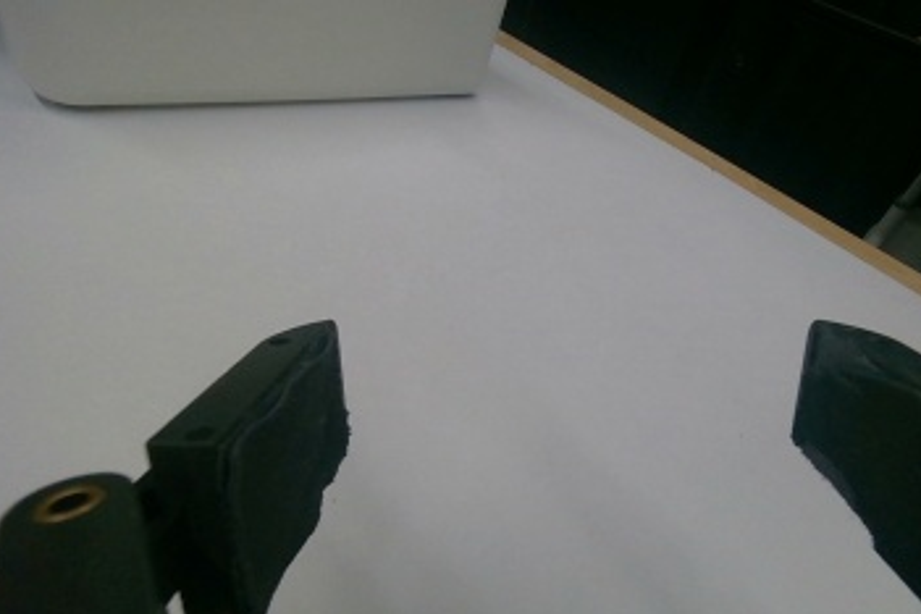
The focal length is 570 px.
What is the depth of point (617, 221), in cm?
33.3
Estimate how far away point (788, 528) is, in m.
0.196
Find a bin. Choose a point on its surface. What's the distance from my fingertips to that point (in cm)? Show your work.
Where the fingertips would meet: pixel (563, 347), depth ≈ 11.2 cm
Bin: pixel (245, 51), depth ≈ 29.4 cm
Forward = object depth - fingertip depth = 29.4 - 11.2 = 18.2 cm
Right of the fingertips ≈ -15.0 cm
Down from the fingertips ≈ -14.3 cm
Total distance = sqrt(forward^2 + right^2 + down^2) = sqrt(18.2^2 + (-15.0)^2 + (-14.3)^2) = 27.6 cm
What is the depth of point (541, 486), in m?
0.182
